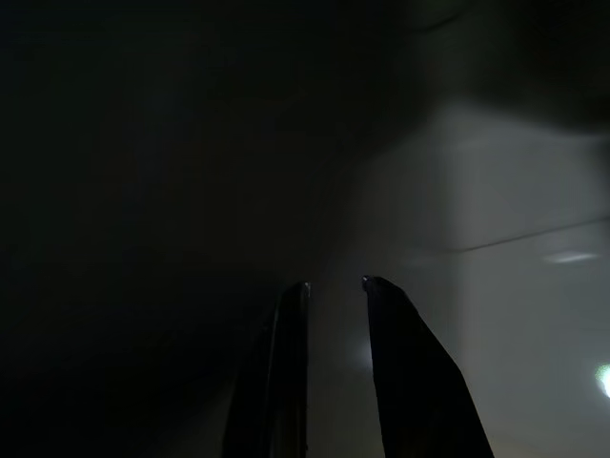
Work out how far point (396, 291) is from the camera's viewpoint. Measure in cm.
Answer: 9.6 cm
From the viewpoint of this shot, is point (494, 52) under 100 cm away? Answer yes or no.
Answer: Yes
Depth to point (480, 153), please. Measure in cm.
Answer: 83.4 cm
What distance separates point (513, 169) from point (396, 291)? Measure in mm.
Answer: 874 mm
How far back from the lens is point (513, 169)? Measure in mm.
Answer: 844 mm
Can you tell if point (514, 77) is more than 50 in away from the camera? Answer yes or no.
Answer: No
